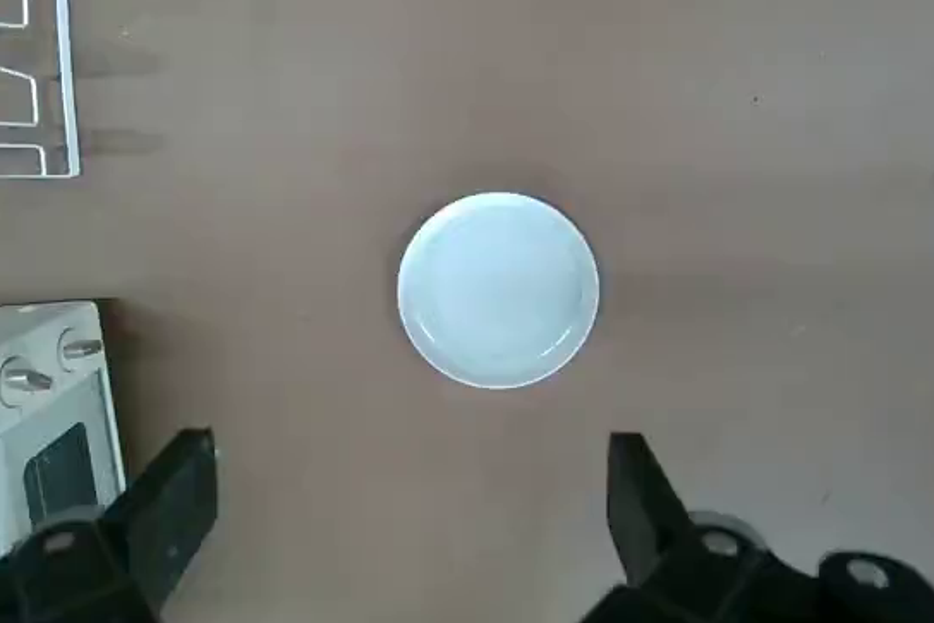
Input: Would you mind estimating how wide the plate is? Use a full sentence.
Output: Width-wise, the plate comes in at 0.183 meters.
Input: Find the distance between the plate and the camera. Use a full sentence.
Output: From the lens, the plate is about 0.622 meters away.
